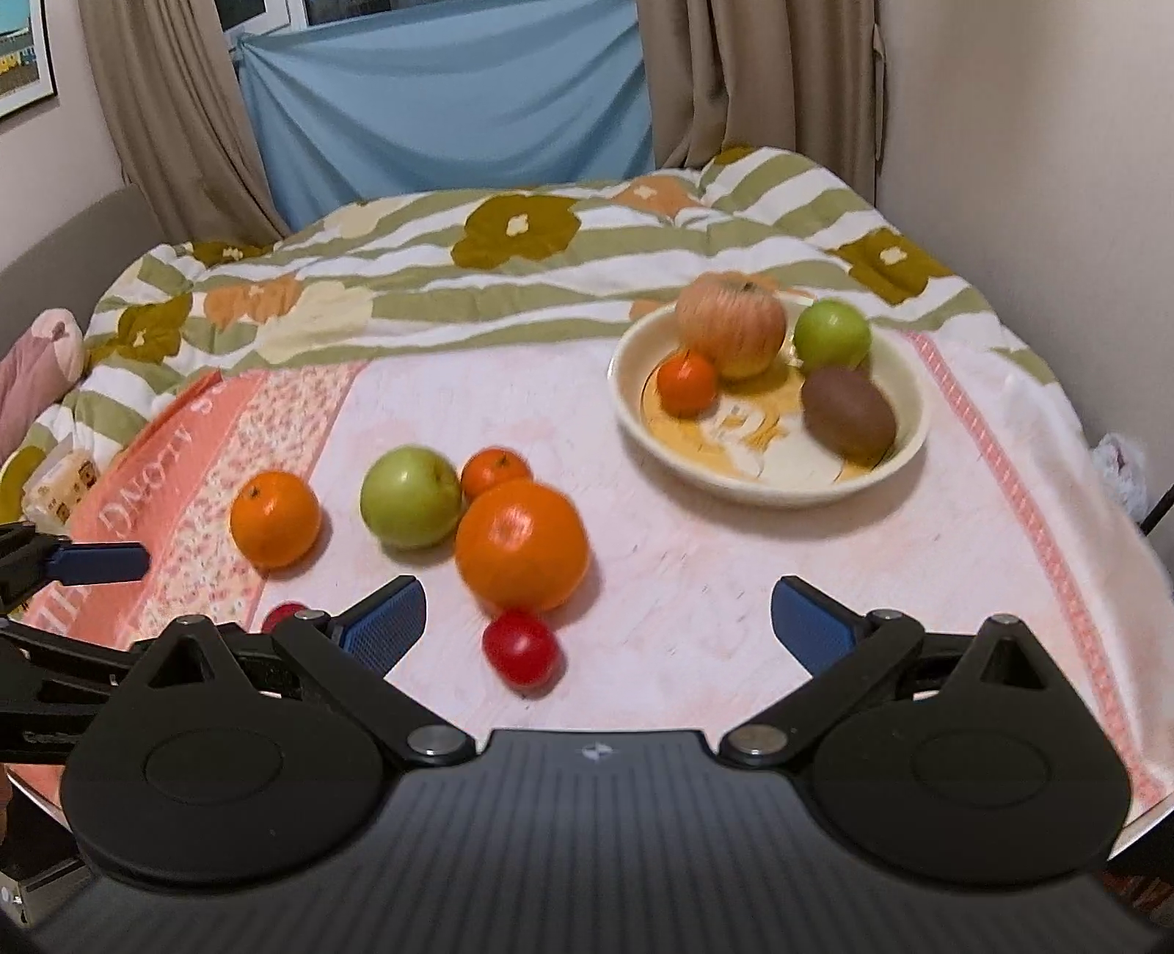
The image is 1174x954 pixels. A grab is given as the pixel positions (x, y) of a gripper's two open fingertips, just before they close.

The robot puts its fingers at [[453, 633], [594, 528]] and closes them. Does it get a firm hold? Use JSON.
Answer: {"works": true}

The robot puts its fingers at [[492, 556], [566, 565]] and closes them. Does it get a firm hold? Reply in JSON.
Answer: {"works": false, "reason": "too_narrow"}

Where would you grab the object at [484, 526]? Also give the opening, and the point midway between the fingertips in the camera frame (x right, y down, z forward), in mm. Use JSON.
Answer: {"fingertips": [[449, 547], [604, 602]], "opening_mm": 83, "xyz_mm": [-34, 55, 247]}

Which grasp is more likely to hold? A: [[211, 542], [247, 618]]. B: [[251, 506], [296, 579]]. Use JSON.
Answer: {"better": "B", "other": "misses"}

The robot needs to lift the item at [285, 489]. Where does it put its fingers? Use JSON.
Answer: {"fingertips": [[235, 552], [331, 505]]}

